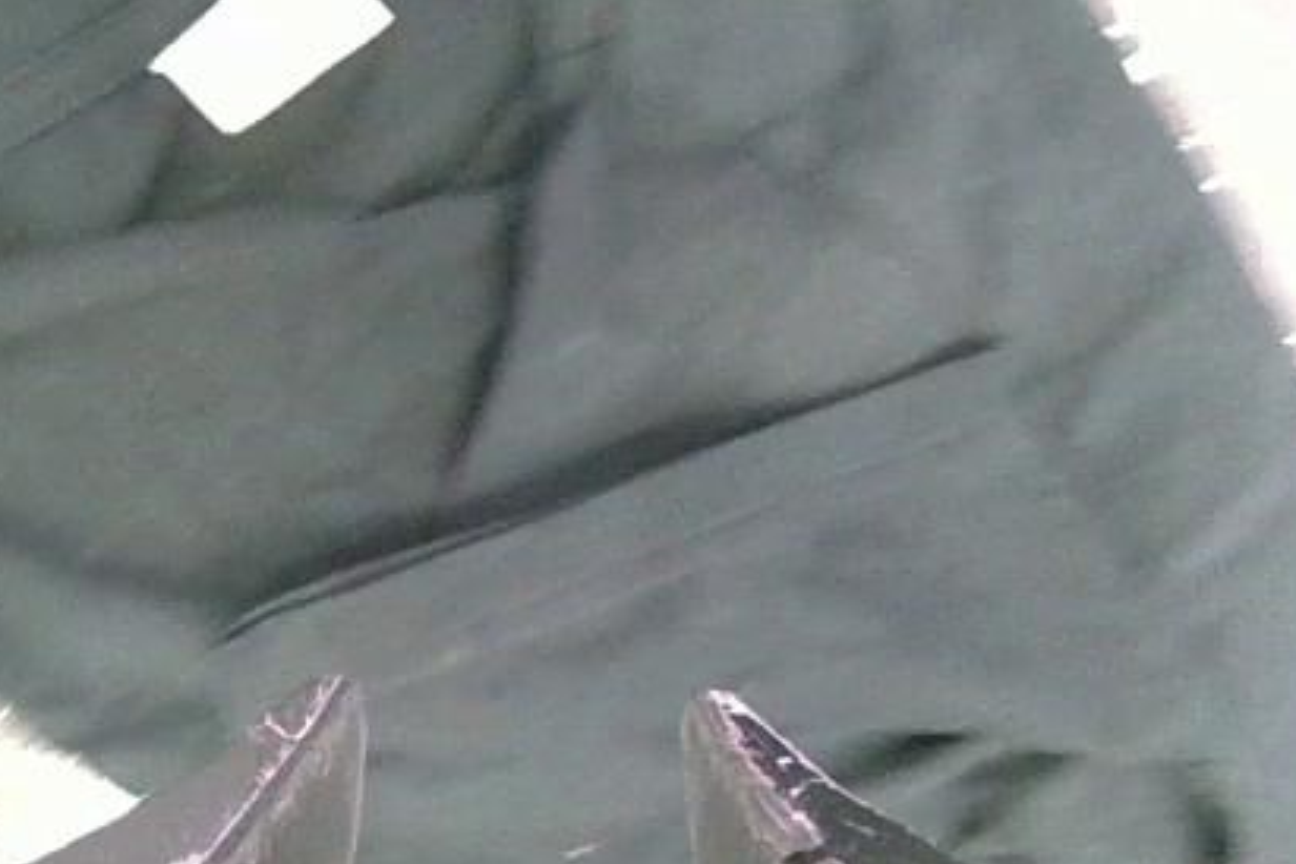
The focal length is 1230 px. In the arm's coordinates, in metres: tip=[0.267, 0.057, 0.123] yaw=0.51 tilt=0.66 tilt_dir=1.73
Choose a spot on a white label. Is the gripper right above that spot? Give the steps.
White label: pixel (297, 14)
Spot straight below the gripper: (386, 516)
Offset right in the image ≈ -0.016 m
Offset up in the image ≈ 0.096 m
Image right, in the arm's axes = (cos(yaw), sin(yaw)) = (cos(0.51), sin(0.51)) = (0.873, 0.488)
Image up, in the arm's axes = (-sin(yaw), cos(yaw)) = (-0.488, 0.873)
Move = offset right × image right + offset up × image up = -0.016 × (0.873, 0.488) + 0.096 × (-0.488, 0.873) = (-0.061, 0.076) m
Target = tip + move = (0.267, 0.057) + (-0.061, 0.076) = (0.206, 0.133) m
Length of the move = √((-0.061)² + 0.076²) = 0.097 m
Lined up (within 0.02 m)? 0.097 ≥ 0.02, so no
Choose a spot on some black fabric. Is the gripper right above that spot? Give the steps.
Black fabric: pixel (739, 304)
Spot straight below the gripper: (386, 516)
Offset right in the image ≈ 0.076 m
Offset up in the image ≈ 0.043 m
Image right, in the arm's axes = (cos(yaw), sin(yaw)) = (cos(0.51), sin(0.51)) = (0.873, 0.488)
Image up, in the arm's axes = (-sin(yaw), cos(yaw)) = (-0.488, 0.873)
Move = offset right × image right + offset up × image up = 0.076 × (0.873, 0.488) + 0.043 × (-0.488, 0.873) = (0.045, 0.075) m
Target = tip + move = (0.267, 0.057) + (0.045, 0.075) = (0.312, 0.132) m
Length of the move = √(0.045² + 0.075²) = 0.087 m
Lined up (within 0.02 m)? 0.087 ≥ 0.02, so no
